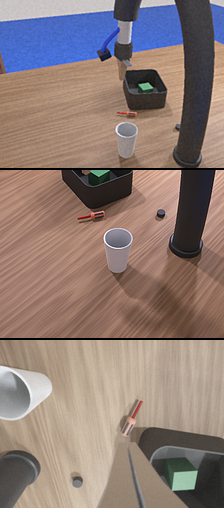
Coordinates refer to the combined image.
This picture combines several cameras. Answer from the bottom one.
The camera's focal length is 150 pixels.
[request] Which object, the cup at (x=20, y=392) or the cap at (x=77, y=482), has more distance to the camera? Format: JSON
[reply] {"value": "cap"}
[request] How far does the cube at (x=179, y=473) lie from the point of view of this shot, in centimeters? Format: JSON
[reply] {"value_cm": 30.6}
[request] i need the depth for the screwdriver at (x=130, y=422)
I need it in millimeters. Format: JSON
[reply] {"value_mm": 297}
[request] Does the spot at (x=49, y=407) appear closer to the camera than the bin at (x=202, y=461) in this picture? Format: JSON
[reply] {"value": true}
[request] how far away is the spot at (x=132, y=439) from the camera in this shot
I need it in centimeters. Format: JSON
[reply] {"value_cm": 33.2}
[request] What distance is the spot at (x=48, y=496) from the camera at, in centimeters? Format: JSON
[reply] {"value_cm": 38.3}
